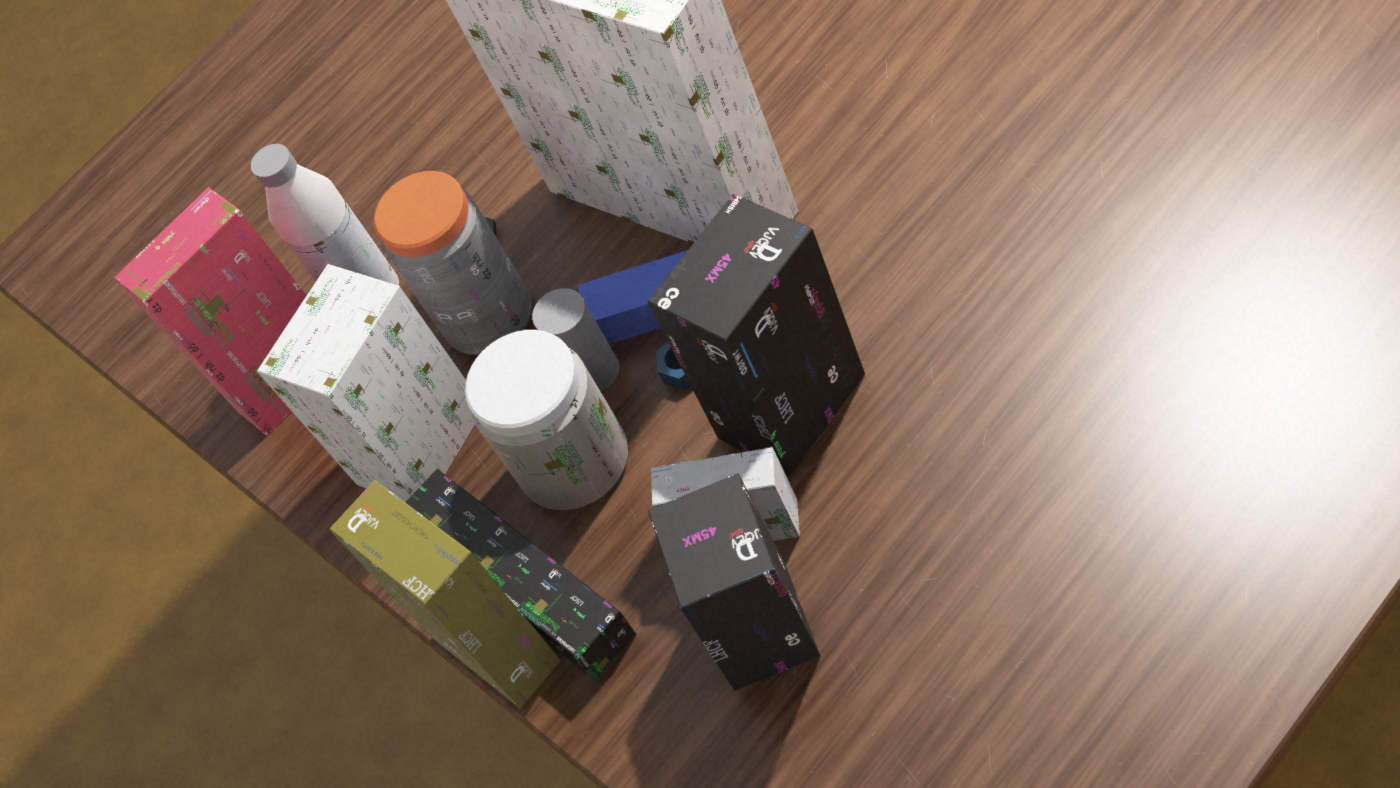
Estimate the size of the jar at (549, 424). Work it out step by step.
Actual size ≈ 13.4 cm
Edge pixels: (495, 342), (598, 498)
Size in pixels = √((598 − 495)² + (498 − 342)²) = 187 px
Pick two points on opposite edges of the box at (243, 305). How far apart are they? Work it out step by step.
Actual size ≈ 9.4 cm
Edge pixels: (188, 357), (284, 268)
Size in pixels = √((284 − 188)² + (357 − 268)²) = 131 px
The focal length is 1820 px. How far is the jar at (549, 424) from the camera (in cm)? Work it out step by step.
Distance = focal length × actual size ÷ size in pixels = 1820 × 13.4 ÷ 187 = 130.4 cm
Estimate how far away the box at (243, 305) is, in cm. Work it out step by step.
Distance = focal length × actual size ÷ size in pixels = 1820 × 9.4 ÷ 131 = 130.6 cm
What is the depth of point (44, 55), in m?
3.123
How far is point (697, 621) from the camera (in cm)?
109.6
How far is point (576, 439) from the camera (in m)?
1.224
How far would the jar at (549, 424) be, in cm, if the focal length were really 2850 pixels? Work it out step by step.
Distance = focal length × actual size ÷ size in pixels = 2850 × 13.4 ÷ 187 = 204.2 cm
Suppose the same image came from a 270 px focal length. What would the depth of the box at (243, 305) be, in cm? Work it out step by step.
Distance = focal length × actual size ÷ size in pixels = 270 × 9.4 ÷ 131 = 19.4 cm
